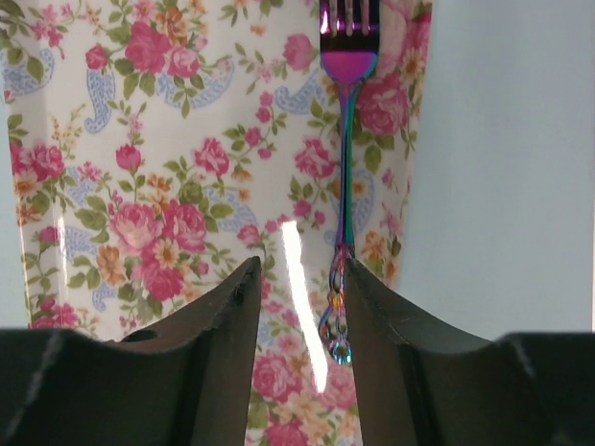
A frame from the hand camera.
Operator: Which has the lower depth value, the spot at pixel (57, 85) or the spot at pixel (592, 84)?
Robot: spot at pixel (592, 84)
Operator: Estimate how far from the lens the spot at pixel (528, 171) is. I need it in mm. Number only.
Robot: 161
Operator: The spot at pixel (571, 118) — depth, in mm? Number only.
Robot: 153
